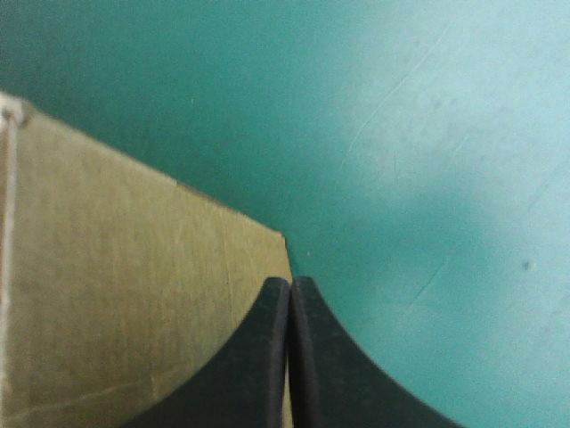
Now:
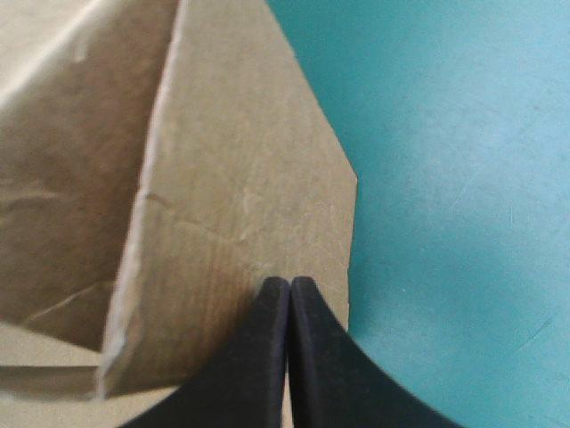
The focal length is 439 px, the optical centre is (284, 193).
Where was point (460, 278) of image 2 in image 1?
[360, 237]
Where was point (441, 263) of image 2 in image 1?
[340, 225]
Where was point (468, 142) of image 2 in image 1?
[350, 99]
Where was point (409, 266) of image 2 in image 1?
[311, 232]
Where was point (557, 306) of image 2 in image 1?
[452, 251]
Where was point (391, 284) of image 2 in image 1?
[298, 253]
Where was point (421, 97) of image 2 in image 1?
[300, 59]
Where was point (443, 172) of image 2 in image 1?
[331, 133]
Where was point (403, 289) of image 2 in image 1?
[309, 256]
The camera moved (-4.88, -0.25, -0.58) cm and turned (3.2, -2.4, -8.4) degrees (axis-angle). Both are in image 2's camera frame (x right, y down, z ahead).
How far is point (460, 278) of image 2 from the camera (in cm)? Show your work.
Match in image 1: (360, 237)
Lens distortion: small
With the camera's turn undone = (360, 237) rotated by (-3.2, 2.4, 8.4) degrees = (371, 274)
Shift in x = 371 - 460 = -89 px
Pixels from centre = 371 - 284 = 87 px
Depth = (focal length * move right - pixels from centre * move ahead) / shift = (439 * (-4.88) - 87 * (-0.58)) / (-89) = (-2142.32 - (-50.46)) / (-89) = -2091.86 / (-89) = 23.5 cm
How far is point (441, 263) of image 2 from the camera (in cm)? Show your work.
Match in image 1: (340, 225)
Lens distortion: small
With the camera's turn undone = (340, 225) rotated by (-3.2, 2.4, 8.4) degrees = (352, 259)
Shift in x = 352 - 441 = -89 px
Pixels from centre = 352 - 284 = 68 px
Depth = (focal length * move right - pixels from centre * move ahead) / shift = (439 * (-4.88) - 68 * (-0.58)) / (-89) = (-2142.32 - (-39.44)) / (-89) = -2102.88 / (-89) = 23.6 cm
